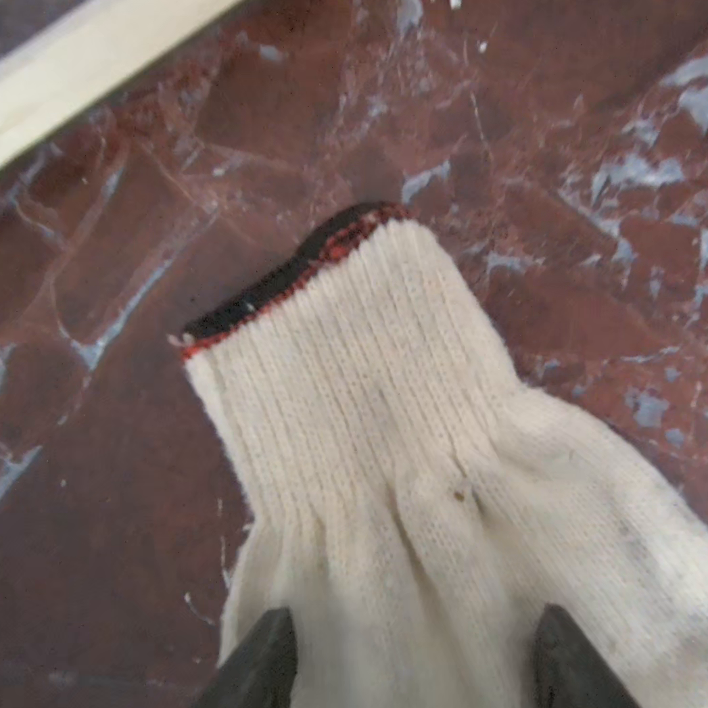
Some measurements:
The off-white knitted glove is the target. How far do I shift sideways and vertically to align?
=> Move the gripper 0.3in right and 0.9in up.
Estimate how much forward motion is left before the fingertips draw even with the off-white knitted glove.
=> That'd be 0.5in.
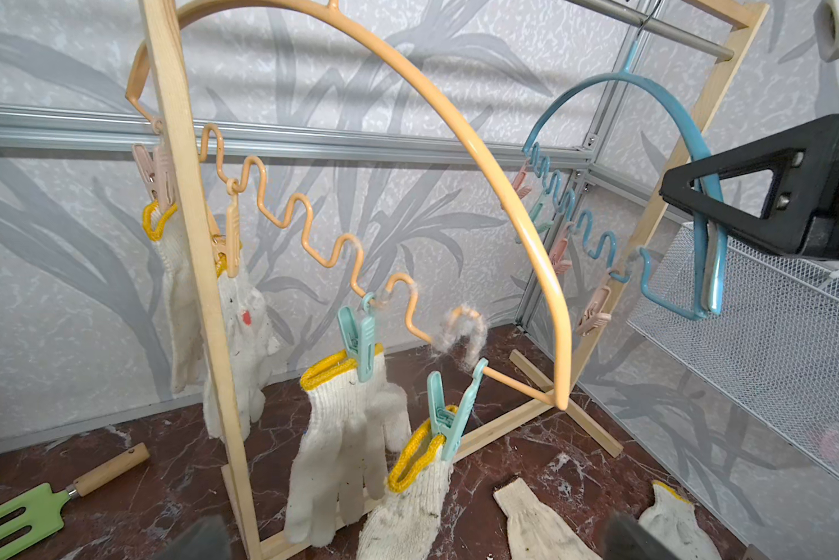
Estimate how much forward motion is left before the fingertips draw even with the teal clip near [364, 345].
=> That'd be 6.6in.
